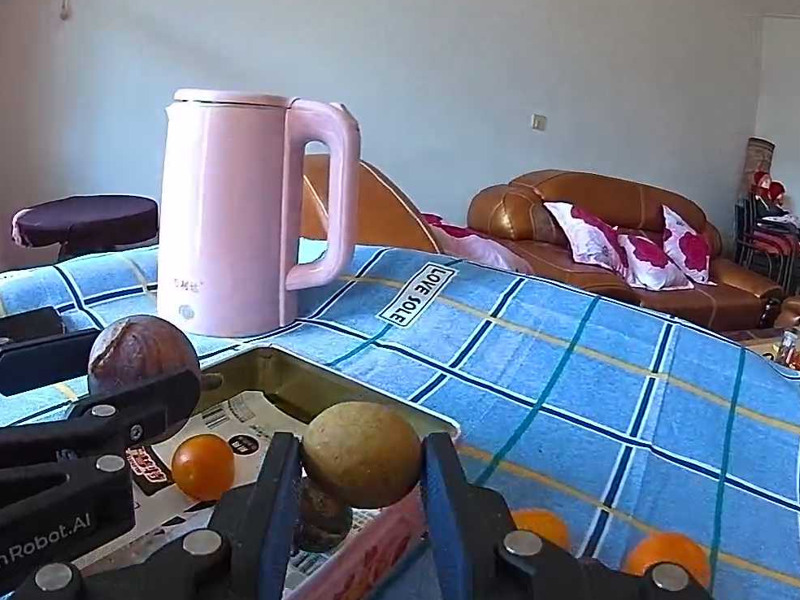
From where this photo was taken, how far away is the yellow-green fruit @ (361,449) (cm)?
11 centimetres
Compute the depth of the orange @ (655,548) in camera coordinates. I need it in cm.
19 centimetres
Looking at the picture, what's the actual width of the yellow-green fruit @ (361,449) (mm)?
27 millimetres
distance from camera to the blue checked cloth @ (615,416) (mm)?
334 millimetres
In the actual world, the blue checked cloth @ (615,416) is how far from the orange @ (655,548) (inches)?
6 inches
